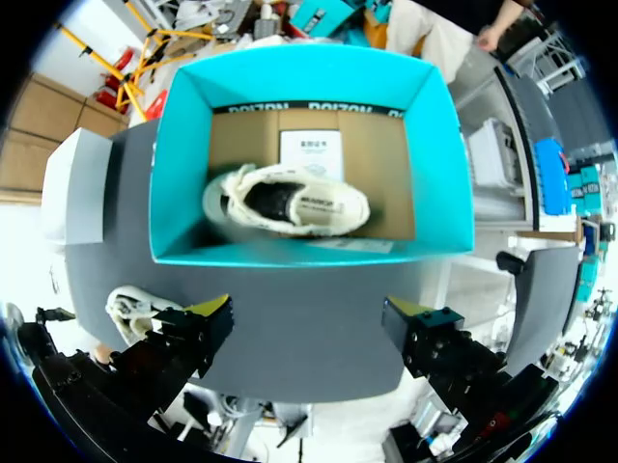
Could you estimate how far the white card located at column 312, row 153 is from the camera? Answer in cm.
From where the picture was taken, the white card located at column 312, row 153 is about 35 centimetres away.
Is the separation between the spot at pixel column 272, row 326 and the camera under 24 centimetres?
No
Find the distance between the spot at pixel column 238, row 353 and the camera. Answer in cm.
The depth at the spot at pixel column 238, row 353 is 35 centimetres.
